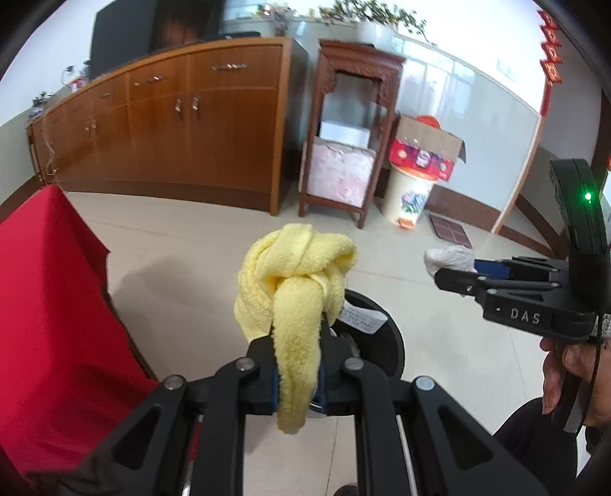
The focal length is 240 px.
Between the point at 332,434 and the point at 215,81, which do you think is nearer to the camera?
the point at 332,434

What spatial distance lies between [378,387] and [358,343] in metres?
0.453

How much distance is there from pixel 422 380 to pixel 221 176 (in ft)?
3.429

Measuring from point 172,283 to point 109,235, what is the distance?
523mm

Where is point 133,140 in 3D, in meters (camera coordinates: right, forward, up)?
(-0.830, 0.837, 0.603)

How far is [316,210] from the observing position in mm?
1111

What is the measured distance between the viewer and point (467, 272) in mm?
145

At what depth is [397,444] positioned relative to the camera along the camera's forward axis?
4.1cm

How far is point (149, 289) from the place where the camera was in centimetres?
66.5

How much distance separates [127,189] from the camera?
1.056 metres

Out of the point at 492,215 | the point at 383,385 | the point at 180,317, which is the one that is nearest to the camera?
the point at 383,385

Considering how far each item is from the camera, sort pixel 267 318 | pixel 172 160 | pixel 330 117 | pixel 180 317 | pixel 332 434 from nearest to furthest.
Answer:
pixel 267 318
pixel 332 434
pixel 180 317
pixel 172 160
pixel 330 117

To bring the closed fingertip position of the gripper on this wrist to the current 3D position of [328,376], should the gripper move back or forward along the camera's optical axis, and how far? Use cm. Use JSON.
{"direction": "back", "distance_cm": 5.7}

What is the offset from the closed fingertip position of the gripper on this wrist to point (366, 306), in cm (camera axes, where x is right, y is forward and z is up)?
(13.0, 30.3, -5.5)

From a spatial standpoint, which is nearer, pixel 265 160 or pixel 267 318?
pixel 267 318

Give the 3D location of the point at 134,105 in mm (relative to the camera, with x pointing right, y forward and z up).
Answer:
(-781, 708, 734)

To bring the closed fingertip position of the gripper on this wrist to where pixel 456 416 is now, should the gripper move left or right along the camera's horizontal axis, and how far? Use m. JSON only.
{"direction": "right", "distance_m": 0.047}

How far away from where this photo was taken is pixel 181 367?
503 millimetres

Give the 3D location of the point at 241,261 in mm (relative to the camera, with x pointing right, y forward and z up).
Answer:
(-204, 810, -5)

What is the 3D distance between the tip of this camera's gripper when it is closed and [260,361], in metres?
0.051

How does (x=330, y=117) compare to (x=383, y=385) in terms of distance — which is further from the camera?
(x=330, y=117)

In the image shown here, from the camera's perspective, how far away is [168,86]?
2.160 ft

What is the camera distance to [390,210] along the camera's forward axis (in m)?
1.106

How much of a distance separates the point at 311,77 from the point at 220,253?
0.985 m

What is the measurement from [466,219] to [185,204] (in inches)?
68.44

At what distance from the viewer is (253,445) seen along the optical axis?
39.2cm

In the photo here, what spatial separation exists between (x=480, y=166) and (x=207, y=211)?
1.609 m
